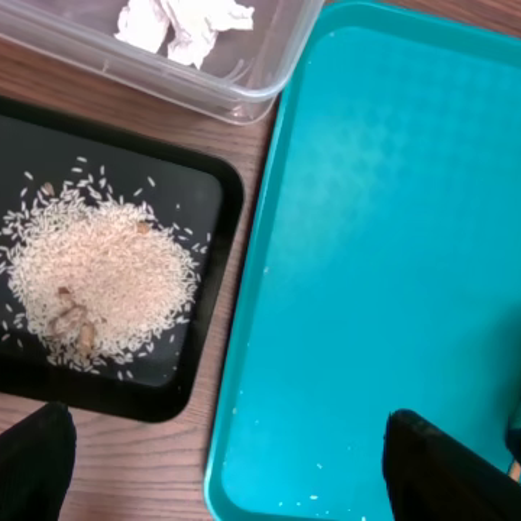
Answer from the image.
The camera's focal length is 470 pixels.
<question>Vertically, in the tool's frame, how far is it from the tool tip's line to the white napkin at pixel x=187, y=22? Use centimeters. A rough figure will do.</question>
<answer>up: 8</answer>
<question>In this image, is the rice at pixel x=103, y=271 less than 40 cm from the tips of the fingers? (yes/no)</question>
<answer>yes</answer>
<question>left or right to line up w/ the white napkin at pixel x=187, y=22?</question>
<answer>left</answer>
